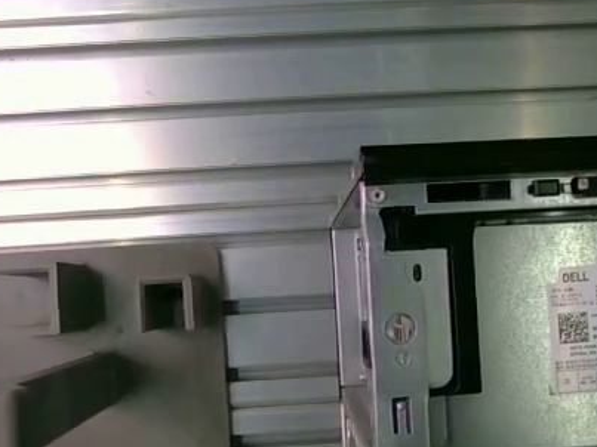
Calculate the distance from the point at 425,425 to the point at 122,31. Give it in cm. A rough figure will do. 30 cm.
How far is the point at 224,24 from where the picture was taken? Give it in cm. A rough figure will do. 37 cm.
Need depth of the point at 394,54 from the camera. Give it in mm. 366 mm.
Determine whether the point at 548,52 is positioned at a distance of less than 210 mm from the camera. No.
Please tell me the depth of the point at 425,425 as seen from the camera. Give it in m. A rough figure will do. 0.18 m.
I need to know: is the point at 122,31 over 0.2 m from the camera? Yes.
